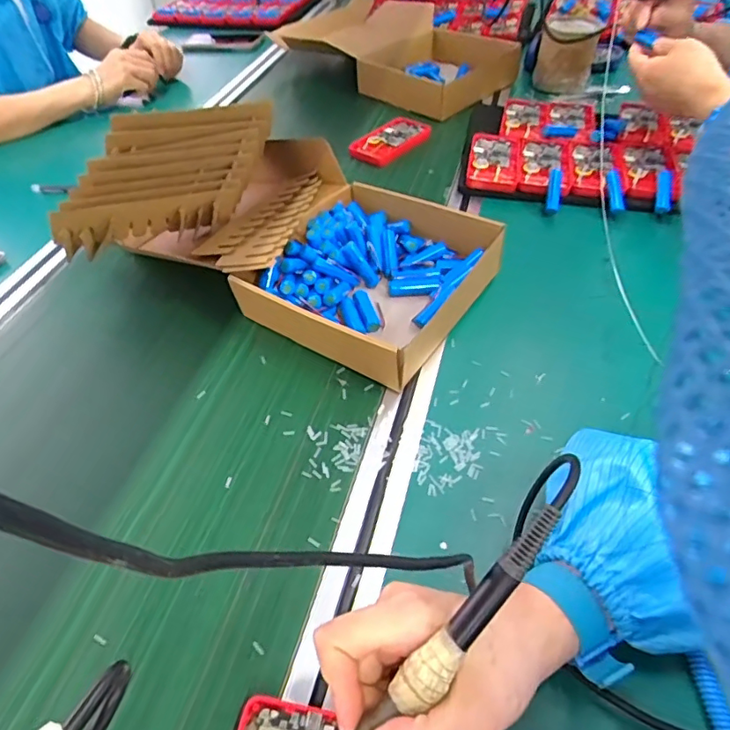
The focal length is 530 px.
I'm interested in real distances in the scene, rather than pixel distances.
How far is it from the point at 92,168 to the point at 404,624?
0.51 m

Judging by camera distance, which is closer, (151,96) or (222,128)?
(222,128)

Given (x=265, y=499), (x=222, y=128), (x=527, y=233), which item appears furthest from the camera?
(x=527, y=233)

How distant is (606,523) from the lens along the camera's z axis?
0.995 ft

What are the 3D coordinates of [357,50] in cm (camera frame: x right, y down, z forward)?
(-1.8, -66.5, 111.4)

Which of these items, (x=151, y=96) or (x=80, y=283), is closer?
(x=80, y=283)

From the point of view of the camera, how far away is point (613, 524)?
300 millimetres

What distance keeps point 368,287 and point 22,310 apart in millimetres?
356

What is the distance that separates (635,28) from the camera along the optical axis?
64.6cm

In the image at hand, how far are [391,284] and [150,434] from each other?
0.30 meters

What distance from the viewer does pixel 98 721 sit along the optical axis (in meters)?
0.16

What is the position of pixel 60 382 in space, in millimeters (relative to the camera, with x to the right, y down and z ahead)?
(-313, 18, 531)

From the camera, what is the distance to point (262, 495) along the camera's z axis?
1.317 ft

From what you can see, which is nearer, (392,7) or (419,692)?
(419,692)

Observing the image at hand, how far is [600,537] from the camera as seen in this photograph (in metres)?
0.30

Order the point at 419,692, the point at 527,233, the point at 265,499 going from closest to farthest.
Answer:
the point at 419,692
the point at 265,499
the point at 527,233

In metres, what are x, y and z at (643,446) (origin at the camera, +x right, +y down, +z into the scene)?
(0.165, 0.049, 0.322)

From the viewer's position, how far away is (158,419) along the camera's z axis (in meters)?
0.57

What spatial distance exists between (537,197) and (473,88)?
37.6 centimetres

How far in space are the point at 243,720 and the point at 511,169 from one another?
646 mm

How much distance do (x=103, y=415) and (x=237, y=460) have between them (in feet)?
0.70

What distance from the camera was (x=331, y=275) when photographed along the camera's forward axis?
0.55 metres

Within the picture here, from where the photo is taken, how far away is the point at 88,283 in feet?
1.78
